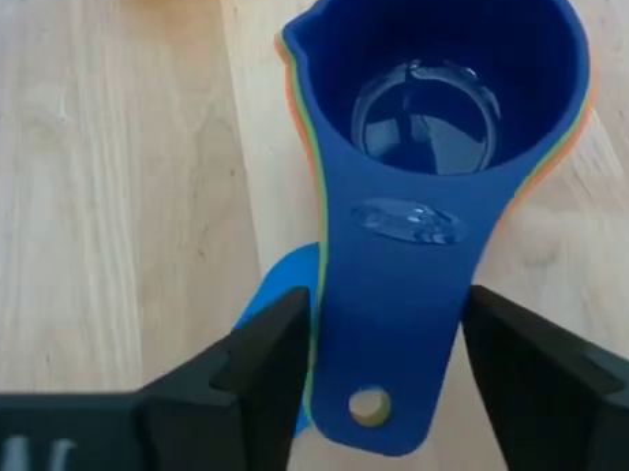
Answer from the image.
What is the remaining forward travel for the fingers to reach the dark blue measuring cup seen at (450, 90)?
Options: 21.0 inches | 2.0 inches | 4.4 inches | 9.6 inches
2.0 inches
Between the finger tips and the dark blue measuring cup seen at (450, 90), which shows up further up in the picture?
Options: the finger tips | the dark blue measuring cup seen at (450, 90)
the dark blue measuring cup seen at (450, 90)
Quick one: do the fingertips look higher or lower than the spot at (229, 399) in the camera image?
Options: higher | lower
higher
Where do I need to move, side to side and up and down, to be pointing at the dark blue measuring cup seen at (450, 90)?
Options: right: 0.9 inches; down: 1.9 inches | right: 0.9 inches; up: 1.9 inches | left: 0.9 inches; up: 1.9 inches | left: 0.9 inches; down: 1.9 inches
right: 0.9 inches; up: 1.9 inches
